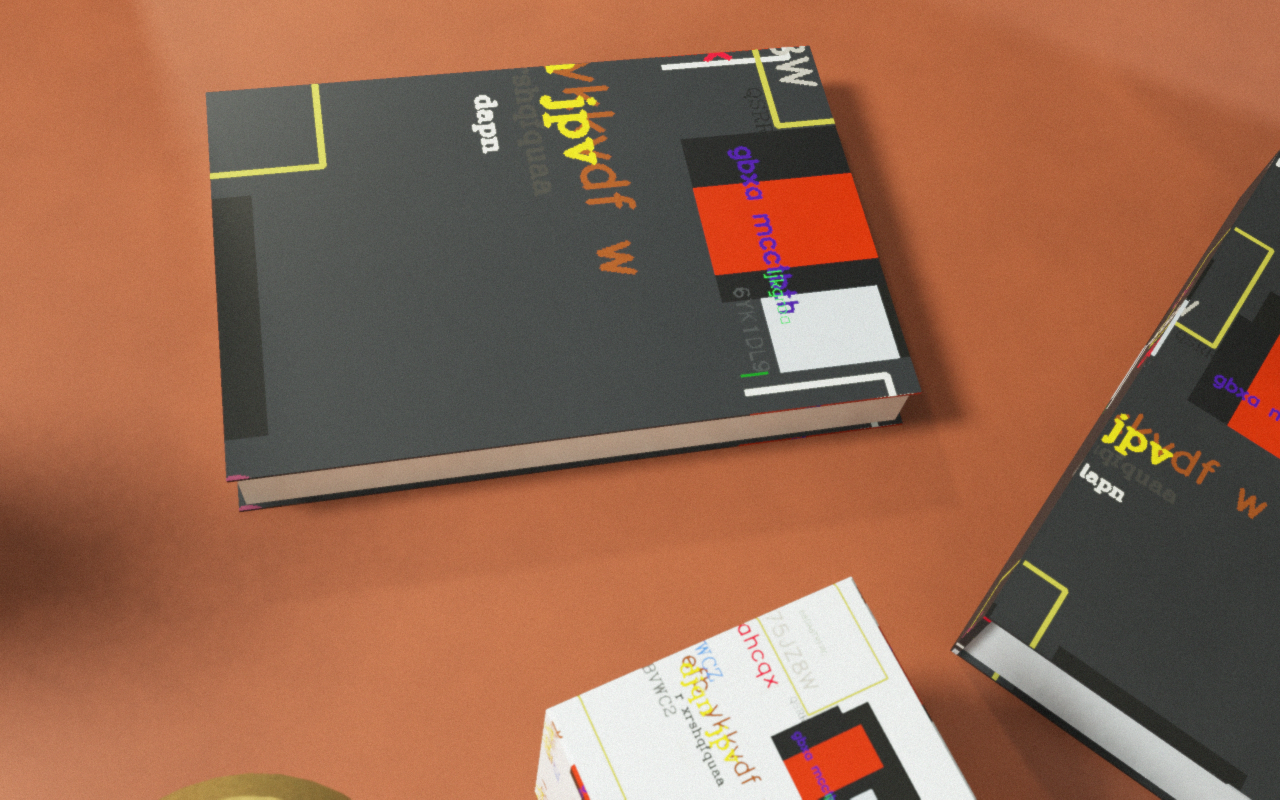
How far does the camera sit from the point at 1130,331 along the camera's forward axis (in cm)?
39.8

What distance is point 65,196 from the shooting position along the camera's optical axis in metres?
0.38

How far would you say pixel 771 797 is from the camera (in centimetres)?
24.6

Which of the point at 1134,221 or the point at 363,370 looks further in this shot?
the point at 1134,221

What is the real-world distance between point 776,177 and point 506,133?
3.15 inches

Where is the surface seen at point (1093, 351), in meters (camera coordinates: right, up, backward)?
(0.135, 0.014, -0.393)

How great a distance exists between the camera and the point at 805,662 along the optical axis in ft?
0.85

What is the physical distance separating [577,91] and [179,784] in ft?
0.72

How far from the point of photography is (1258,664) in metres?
0.32

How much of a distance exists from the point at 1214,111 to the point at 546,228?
23.6cm

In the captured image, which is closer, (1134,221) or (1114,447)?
(1114,447)

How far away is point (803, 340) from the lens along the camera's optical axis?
362 millimetres

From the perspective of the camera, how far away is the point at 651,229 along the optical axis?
14.72 inches

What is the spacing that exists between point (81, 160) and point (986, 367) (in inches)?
10.76

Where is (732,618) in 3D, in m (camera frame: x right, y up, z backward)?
(0.024, -0.057, -0.343)

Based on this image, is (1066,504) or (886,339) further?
(886,339)

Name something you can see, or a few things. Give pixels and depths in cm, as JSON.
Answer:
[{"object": "book", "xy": [539, 273], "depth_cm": 36.3}]

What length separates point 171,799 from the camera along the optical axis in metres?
0.18
